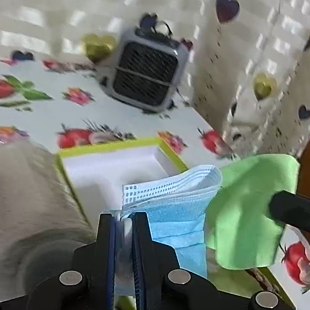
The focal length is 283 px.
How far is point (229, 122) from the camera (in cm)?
63.2
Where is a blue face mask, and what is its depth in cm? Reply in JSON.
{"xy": [175, 209], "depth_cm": 14.1}
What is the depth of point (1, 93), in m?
0.429
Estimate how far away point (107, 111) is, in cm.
46.9
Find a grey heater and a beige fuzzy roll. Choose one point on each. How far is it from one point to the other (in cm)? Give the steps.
Grey heater: at (143, 76), depth ≈ 45.9 cm
Beige fuzzy roll: at (24, 199), depth ≈ 21.2 cm
Difference in the image plane ≈ 19.7 cm
Depth difference = 45.9 − 21.2 = 24.7 cm
Total distance = √(difference in the image plane² + depth difference²) = √(19.7² + 24.7²) = 31.6 cm
